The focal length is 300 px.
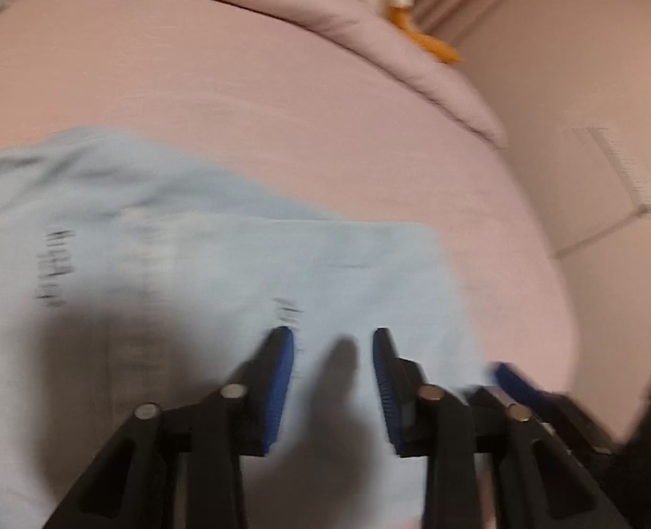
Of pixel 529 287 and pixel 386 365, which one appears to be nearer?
pixel 386 365

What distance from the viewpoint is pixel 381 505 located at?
10.0 cm

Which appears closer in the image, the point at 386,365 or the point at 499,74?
the point at 386,365

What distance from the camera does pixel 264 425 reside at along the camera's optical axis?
6.7cm

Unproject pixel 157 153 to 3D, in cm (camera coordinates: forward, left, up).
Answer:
(12.0, 8.3, 5.4)

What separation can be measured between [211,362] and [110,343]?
3.9 centimetres

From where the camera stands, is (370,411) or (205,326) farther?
(370,411)

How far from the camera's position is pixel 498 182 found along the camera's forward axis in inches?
19.39

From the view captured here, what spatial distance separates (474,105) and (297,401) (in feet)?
2.384

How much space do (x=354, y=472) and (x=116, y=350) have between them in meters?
0.107

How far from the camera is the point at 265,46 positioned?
25.0cm

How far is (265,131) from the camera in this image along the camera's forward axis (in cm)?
18.3

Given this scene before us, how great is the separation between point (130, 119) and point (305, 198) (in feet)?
0.390

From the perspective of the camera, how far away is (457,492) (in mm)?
41

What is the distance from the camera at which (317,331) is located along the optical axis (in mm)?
131

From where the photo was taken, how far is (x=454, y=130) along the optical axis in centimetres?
48.8

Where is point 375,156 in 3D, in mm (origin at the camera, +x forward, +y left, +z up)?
(249, -45, 97)
